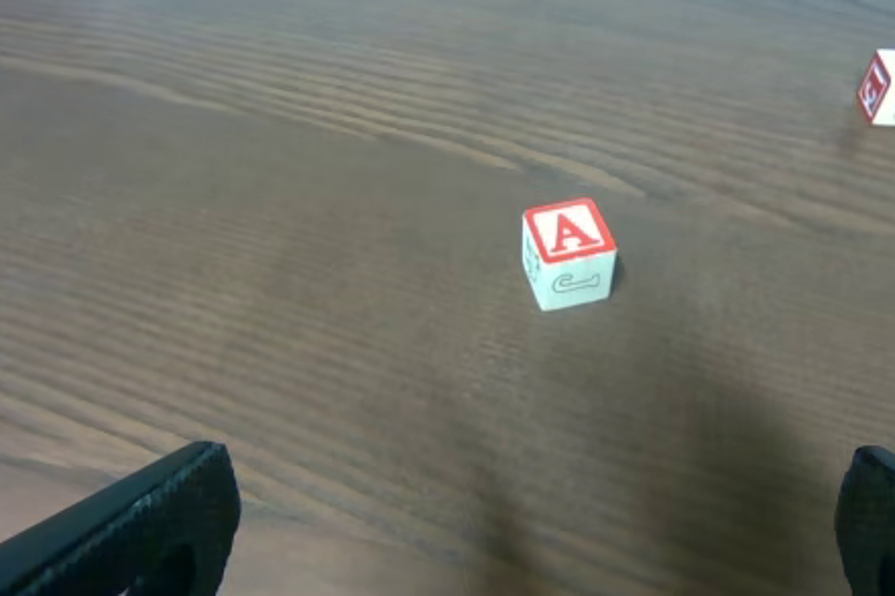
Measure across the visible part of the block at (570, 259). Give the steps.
True size: about 4.2 cm
Edges: (560, 202), (579, 304)
Size in pixels = sqrt((579 - 560)^2 + (304 - 202)^2) = 104 px
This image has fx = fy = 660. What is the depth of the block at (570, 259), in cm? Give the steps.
Distance = focal length * true size / size in pixels = 660 * 4.2 / 104 = 26.7 cm
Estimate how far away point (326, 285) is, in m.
0.274
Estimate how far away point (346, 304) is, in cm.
26.8
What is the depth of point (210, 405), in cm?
23.6
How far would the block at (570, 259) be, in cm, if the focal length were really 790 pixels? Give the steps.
Distance = focal length * true size / size in pixels = 790 * 4.2 / 104 = 31.9 cm
